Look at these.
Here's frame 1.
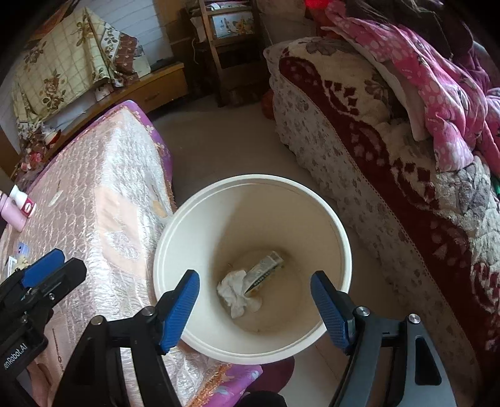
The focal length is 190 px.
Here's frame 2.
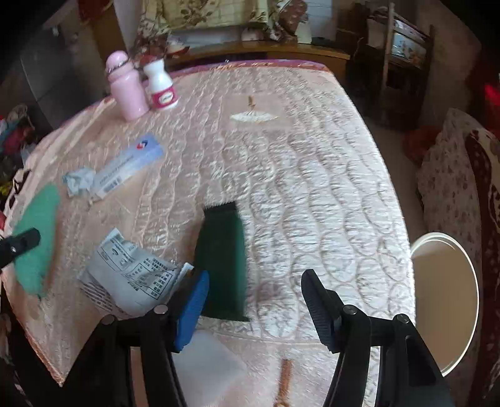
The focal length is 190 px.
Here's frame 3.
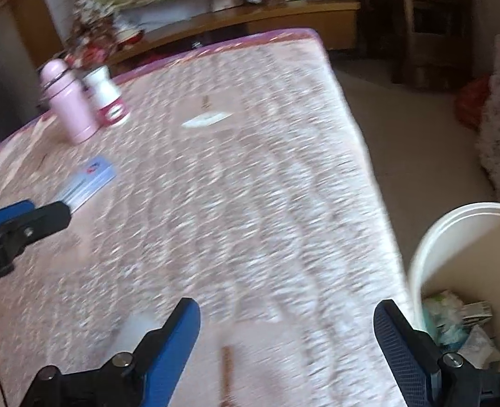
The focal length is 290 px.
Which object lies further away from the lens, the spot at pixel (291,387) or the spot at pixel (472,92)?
spot at pixel (472,92)
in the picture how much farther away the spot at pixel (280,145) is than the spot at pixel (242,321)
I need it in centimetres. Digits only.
11.7
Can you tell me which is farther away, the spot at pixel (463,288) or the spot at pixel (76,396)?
spot at pixel (463,288)
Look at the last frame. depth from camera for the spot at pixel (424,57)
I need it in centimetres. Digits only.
98.1
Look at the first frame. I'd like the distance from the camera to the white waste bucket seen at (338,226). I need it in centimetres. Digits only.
23.1
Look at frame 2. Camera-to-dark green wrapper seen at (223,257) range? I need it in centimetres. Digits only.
13.1
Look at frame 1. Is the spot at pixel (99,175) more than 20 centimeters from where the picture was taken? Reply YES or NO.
YES.
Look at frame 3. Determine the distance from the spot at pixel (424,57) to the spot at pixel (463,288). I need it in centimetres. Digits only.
108.6
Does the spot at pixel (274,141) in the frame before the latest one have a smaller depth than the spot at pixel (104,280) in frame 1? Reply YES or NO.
NO.
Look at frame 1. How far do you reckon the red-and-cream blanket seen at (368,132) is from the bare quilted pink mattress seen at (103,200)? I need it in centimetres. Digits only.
48.4
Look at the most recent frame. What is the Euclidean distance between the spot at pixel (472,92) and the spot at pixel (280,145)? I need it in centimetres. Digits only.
108.2
